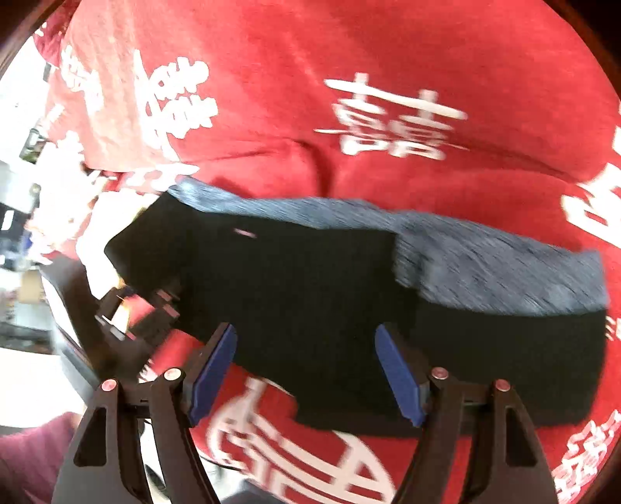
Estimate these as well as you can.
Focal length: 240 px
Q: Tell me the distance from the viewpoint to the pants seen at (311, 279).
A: about 22.9 centimeters
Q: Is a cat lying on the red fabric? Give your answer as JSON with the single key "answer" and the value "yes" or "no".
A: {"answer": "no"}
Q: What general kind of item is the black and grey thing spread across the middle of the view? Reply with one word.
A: Clothing
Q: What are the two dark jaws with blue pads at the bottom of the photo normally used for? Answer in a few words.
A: Gripping and picking up objects
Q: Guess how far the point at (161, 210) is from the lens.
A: about 27.6 centimeters
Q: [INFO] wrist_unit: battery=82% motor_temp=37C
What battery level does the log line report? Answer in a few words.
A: 82%
